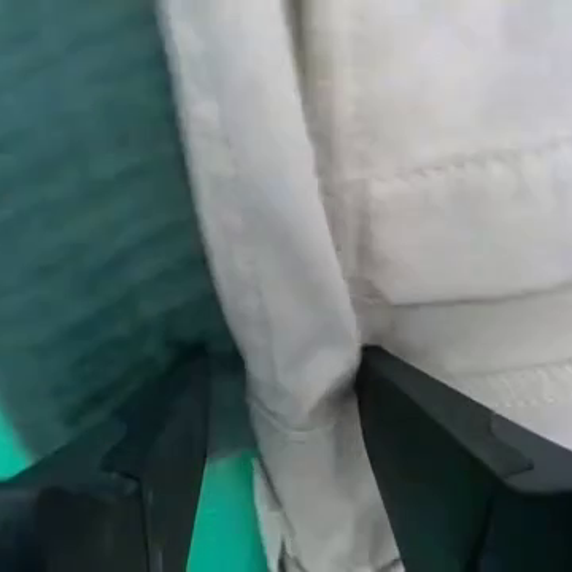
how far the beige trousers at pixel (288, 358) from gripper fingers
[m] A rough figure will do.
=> 0.01 m.
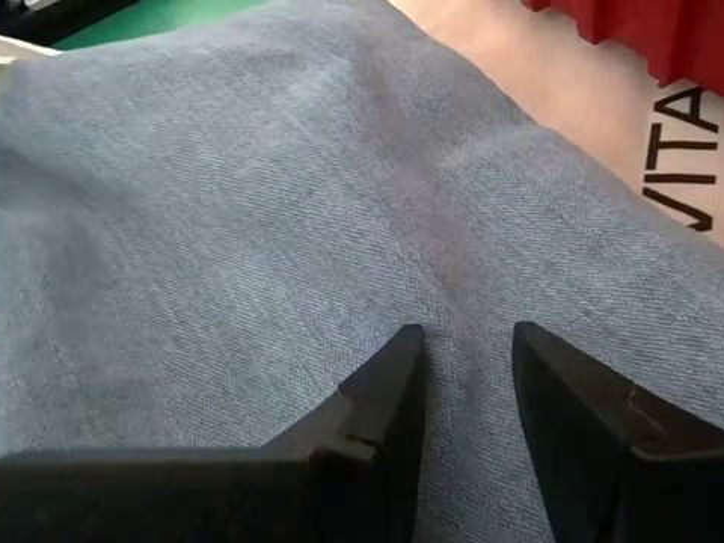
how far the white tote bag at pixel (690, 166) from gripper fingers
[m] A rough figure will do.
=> 0.10 m.
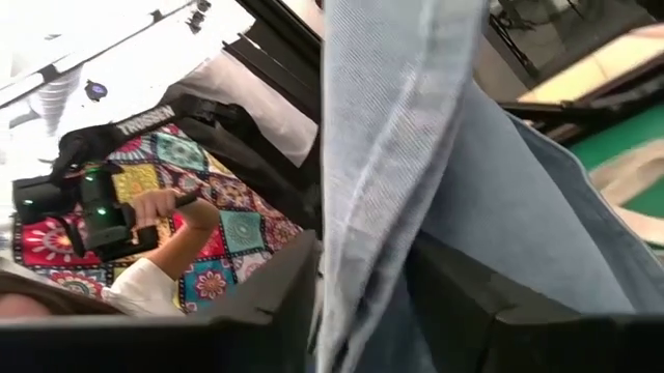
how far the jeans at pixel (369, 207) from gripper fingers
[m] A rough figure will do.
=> 0.02 m.
